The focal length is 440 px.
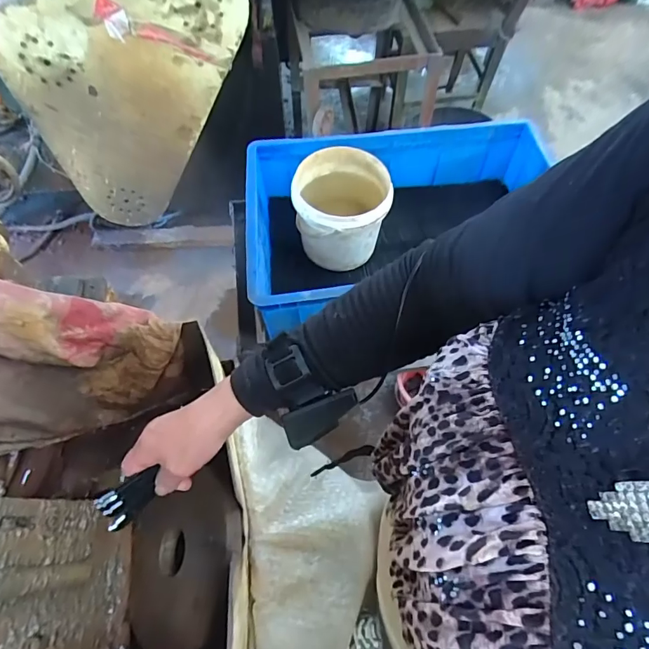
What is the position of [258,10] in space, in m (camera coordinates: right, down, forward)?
(-0.164, -0.782, 1.094)

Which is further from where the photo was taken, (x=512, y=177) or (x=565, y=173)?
(x=512, y=177)

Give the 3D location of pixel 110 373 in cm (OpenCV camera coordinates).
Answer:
(-26.4, 6.0, 54.2)

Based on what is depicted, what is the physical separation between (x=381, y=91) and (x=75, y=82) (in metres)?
1.352

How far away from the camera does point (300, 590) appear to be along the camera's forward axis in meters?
0.488

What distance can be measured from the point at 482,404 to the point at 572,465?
0.052 m

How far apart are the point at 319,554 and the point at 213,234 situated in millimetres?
1294

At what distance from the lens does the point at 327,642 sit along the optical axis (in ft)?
1.558

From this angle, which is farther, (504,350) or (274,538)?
(274,538)

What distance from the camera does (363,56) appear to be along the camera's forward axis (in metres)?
2.434

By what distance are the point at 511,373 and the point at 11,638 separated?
48.1 centimetres

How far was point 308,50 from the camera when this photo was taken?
48.00 inches

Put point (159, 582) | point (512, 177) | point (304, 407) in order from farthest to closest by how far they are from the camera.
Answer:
point (512, 177)
point (159, 582)
point (304, 407)

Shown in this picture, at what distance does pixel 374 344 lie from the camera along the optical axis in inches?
14.96

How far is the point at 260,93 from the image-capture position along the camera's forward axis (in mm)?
1185

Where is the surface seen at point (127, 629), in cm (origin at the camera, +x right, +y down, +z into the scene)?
(-21.7, 33.6, 48.4)

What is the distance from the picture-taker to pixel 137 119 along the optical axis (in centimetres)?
111.9

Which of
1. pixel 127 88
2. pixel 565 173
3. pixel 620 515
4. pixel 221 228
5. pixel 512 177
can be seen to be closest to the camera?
pixel 620 515

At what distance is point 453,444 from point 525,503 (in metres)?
0.044

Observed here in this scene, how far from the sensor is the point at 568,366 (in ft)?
0.699

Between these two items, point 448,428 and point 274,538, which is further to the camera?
point 274,538

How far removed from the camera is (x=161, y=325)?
484 millimetres

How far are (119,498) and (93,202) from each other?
1.224 meters
